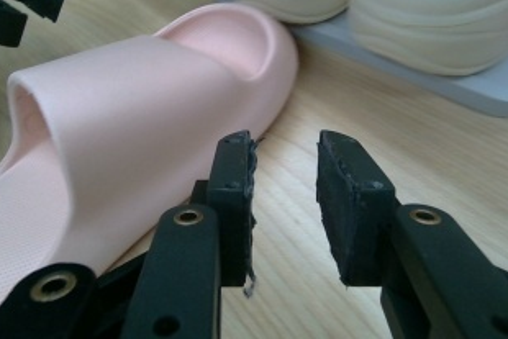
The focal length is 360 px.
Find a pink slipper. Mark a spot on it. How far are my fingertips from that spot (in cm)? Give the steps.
Where the fingertips would meet: at (284, 169), depth ≈ 11.2 cm
Pink slipper: at (125, 110), depth ≈ 14.8 cm
Ahead = object depth - fingertip depth = 14.8 - 11.2 = 3.6 cm
Right of the fingertips ≈ -6.3 cm
Down from the fingertips ≈ -2.2 cm
Straight-line distance = √(ahead² + right² + down²) = √(3.6² + (-6.3)² + (-2.2)²) = 7.6 cm
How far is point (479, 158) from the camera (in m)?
0.17
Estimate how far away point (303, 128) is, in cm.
19.8
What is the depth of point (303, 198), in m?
0.18
